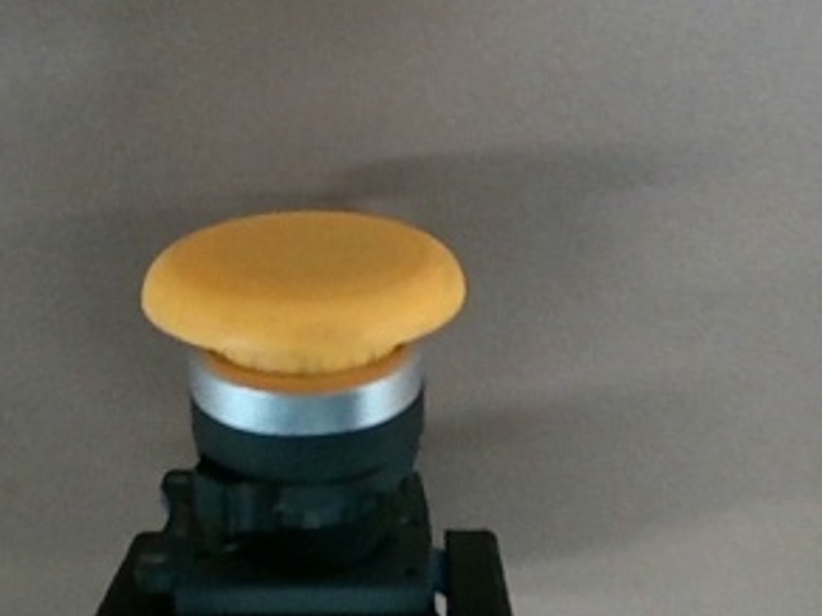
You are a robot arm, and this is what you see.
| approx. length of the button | 42 mm |
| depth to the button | 139 mm |
